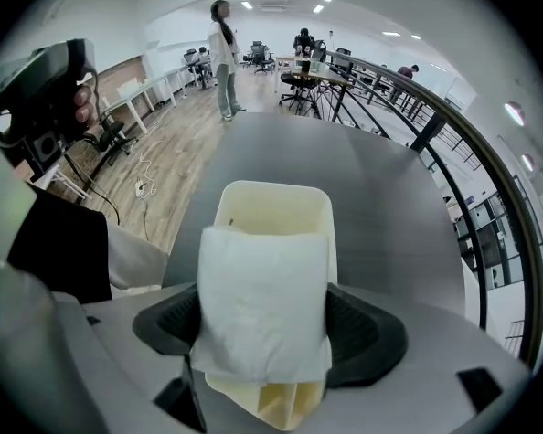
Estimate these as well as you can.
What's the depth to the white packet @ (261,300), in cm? I'd estimate 5.9 centimeters.
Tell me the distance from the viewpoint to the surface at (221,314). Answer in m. Depth: 0.058 meters.
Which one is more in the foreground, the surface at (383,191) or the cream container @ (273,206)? The cream container @ (273,206) is nearer.
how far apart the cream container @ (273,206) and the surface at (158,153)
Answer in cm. Close to 229.6 centimeters.
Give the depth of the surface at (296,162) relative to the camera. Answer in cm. Estimated at 32.9 centimeters.
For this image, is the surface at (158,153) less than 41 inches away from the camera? No.
